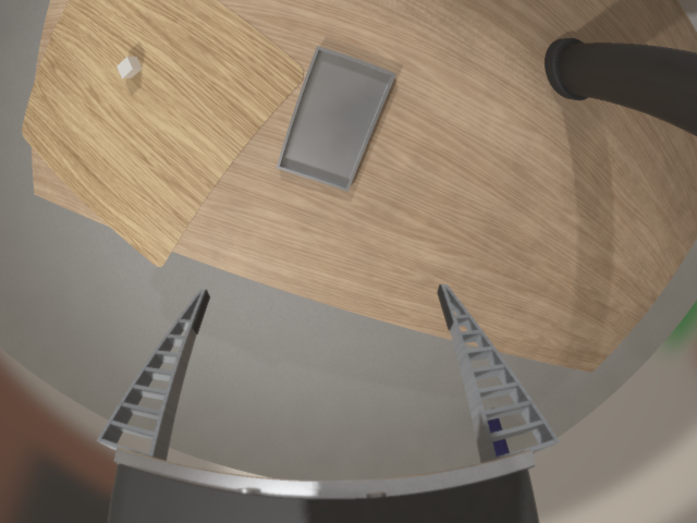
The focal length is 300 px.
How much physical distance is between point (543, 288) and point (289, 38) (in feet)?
1.86

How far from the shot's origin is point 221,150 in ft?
1.16

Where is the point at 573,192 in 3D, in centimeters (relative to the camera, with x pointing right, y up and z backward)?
(35.7, 11.0, -37.6)

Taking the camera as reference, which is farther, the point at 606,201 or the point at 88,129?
the point at 606,201

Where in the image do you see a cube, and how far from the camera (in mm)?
(129, 67), 260 mm

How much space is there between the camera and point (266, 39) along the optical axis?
0.28m

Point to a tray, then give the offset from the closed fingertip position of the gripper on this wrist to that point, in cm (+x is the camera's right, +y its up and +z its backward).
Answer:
(333, 118), offset (-0.5, 18.6, -20.0)

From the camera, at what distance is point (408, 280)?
1.527 feet

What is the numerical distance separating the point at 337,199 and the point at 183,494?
1.218 feet

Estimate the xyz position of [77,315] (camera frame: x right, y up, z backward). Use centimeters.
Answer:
(-225.6, -44.9, -176.2)

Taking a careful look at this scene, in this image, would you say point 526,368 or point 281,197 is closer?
point 281,197

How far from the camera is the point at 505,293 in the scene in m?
0.48

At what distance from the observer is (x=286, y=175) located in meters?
0.38

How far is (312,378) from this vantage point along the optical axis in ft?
6.52

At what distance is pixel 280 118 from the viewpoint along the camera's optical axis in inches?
13.21

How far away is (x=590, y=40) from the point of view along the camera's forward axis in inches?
9.67

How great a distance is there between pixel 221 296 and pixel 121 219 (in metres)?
1.27

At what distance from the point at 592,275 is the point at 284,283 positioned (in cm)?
59.0
